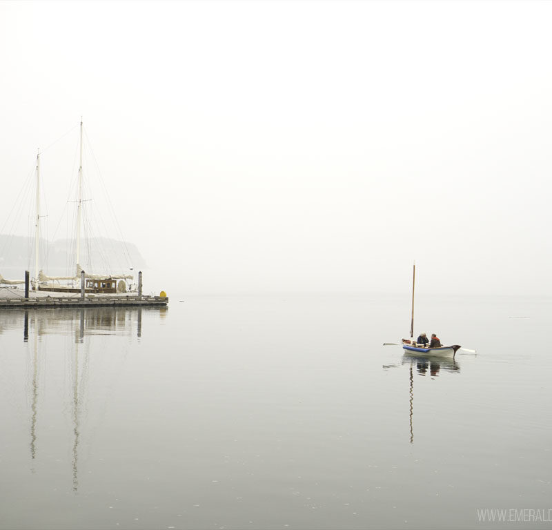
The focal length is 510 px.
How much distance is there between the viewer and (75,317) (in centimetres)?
7112

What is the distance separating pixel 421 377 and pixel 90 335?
32759 millimetres

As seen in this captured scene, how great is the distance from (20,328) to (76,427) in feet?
132

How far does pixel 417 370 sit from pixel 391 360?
5277mm

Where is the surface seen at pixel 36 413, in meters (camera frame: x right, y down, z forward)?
(-10.10, 6.25, 21.48)

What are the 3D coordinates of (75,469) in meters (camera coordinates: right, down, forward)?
(-6.05, 6.17, 15.35)

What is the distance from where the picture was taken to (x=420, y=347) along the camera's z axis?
42875 millimetres

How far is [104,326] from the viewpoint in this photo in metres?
60.0

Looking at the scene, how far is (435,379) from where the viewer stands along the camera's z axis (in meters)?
34.2

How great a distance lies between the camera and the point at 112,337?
165ft

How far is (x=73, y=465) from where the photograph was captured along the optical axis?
15656 mm

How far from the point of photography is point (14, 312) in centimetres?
7438

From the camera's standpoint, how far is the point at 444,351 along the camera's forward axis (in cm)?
4247

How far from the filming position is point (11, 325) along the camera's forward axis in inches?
2256

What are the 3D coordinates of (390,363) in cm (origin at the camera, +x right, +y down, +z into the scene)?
(924, 796, 4116)

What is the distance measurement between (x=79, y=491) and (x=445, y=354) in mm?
34822
